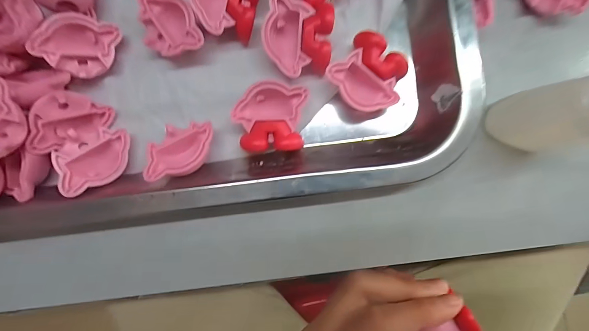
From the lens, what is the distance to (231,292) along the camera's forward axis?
0.311 m

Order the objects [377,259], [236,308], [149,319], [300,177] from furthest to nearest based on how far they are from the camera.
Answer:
[236,308] > [149,319] > [377,259] > [300,177]

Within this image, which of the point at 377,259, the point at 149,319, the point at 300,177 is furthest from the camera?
the point at 149,319

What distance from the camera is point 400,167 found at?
13.4 centimetres

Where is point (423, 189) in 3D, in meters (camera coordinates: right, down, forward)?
(0.070, 0.013, 0.155)

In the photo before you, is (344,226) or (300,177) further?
(344,226)

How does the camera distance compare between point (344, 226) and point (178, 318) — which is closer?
point (344, 226)

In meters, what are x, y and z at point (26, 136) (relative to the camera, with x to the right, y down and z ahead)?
(-0.121, -0.013, 0.130)

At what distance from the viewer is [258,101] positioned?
145 mm

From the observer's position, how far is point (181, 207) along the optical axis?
0.156 meters

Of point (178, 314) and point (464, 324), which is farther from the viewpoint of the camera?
point (178, 314)

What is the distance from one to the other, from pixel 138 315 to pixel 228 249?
0.188 metres

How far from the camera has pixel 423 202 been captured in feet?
0.508

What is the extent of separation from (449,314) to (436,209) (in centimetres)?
5.1

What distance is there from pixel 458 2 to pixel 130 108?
0.173 metres

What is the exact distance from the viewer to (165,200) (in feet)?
0.502

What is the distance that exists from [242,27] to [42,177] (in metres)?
0.124

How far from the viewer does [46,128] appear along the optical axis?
13.6 centimetres

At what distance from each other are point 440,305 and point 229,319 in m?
0.233

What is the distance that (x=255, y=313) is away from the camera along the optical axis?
315 mm

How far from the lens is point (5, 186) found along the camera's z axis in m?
0.137

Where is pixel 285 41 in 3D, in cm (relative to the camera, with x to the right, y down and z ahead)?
(-0.5, -6.4, 14.9)

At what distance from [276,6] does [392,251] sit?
0.139m
